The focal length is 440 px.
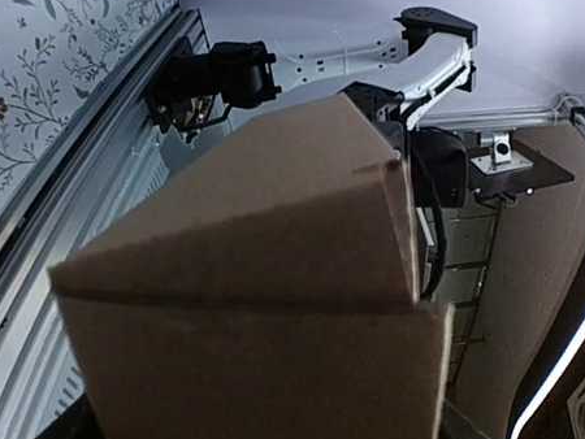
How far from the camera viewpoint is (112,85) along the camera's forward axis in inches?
17.47

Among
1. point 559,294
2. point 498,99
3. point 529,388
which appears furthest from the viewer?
point 529,388

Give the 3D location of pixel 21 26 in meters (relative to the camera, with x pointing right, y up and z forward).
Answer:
(-0.221, 0.155, 0.290)

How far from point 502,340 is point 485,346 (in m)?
0.439

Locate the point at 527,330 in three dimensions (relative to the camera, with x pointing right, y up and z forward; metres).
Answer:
(2.398, -1.164, 4.037)

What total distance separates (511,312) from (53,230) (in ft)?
15.812

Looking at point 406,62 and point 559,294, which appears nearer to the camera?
point 406,62

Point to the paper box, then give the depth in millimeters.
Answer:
(264, 305), 55 millimeters

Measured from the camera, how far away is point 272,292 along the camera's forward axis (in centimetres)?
5.5

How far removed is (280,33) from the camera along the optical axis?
73.2cm

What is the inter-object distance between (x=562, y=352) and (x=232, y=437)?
426.9cm

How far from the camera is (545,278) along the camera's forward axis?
3598 mm

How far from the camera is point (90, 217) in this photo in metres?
0.392

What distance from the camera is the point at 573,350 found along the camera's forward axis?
2.985 metres

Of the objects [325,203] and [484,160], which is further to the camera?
[484,160]

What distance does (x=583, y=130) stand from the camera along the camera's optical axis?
2.443ft

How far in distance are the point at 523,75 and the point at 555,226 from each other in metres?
3.051

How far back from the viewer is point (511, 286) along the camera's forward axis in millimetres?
4193
